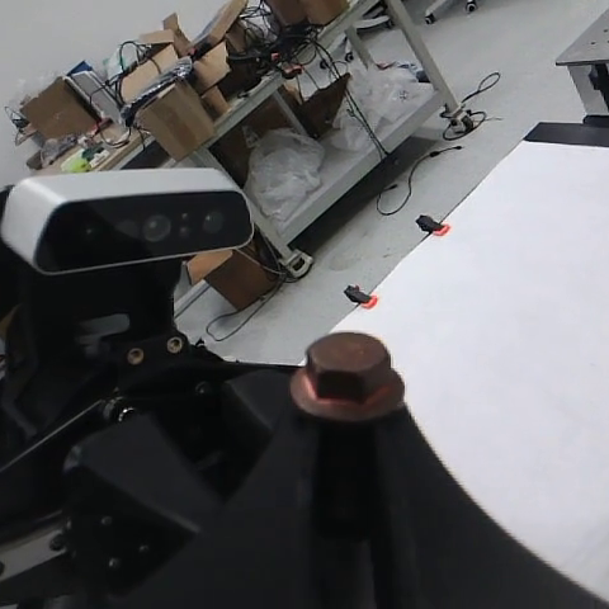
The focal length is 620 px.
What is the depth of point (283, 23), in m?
2.72
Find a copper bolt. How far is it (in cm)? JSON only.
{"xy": [349, 383], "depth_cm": 11.5}
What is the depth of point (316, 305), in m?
2.38
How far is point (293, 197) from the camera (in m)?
2.73
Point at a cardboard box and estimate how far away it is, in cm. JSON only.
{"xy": [176, 119], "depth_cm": 228.7}
